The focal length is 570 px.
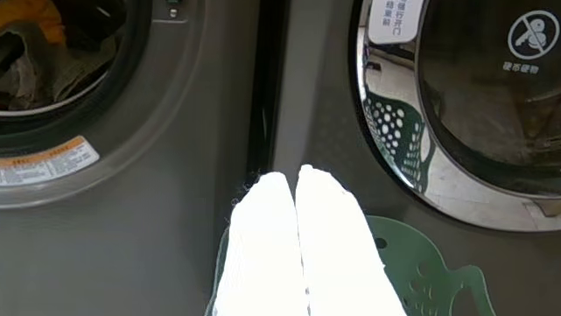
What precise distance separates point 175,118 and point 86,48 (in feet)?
1.562

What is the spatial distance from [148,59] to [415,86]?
31.4cm

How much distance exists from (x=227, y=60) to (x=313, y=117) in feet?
0.406

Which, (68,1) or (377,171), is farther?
(68,1)

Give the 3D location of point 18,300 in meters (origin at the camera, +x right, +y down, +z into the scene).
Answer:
(-0.392, 0.213, 0.816)

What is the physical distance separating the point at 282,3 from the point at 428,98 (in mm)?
200

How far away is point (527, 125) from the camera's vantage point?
714 millimetres

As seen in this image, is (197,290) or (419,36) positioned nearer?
(419,36)

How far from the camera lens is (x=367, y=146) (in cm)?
71.6

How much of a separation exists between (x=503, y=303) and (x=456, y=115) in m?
0.361

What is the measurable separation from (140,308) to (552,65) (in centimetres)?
65.4

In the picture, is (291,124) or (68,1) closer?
(291,124)

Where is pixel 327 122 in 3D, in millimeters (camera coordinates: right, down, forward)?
(56, -42, 703)

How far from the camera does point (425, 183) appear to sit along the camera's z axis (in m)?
0.738

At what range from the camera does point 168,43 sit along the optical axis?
68.1 cm

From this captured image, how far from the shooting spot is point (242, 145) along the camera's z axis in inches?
29.65

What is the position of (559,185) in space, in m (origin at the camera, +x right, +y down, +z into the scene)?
(0.356, 0.036, 0.750)

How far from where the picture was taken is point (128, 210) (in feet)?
2.506

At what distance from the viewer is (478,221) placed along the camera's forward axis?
0.770 meters

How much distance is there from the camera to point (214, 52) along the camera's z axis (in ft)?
2.212

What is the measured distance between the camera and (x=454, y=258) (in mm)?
821
